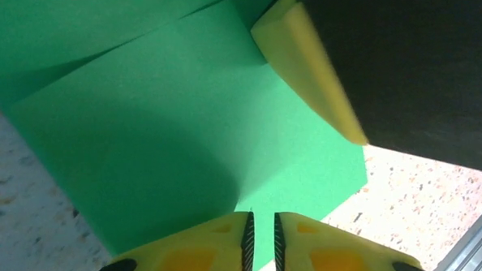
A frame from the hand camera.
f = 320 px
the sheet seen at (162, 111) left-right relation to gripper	left
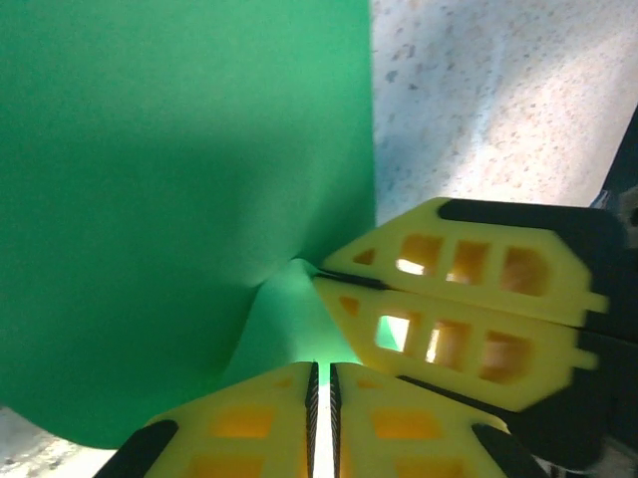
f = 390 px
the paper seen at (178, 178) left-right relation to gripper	left
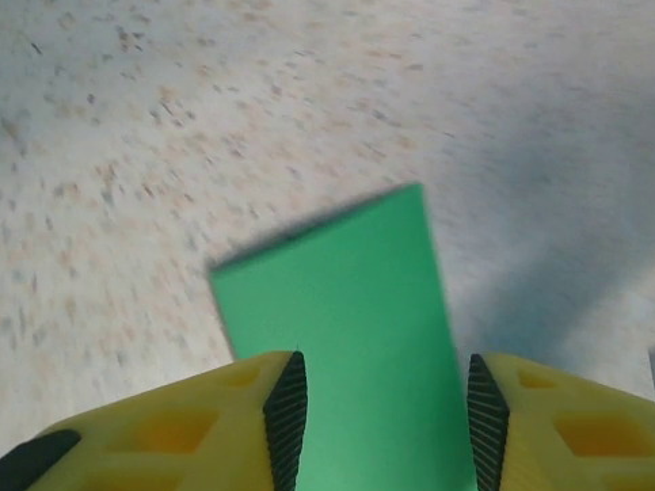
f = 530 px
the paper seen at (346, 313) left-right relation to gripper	left
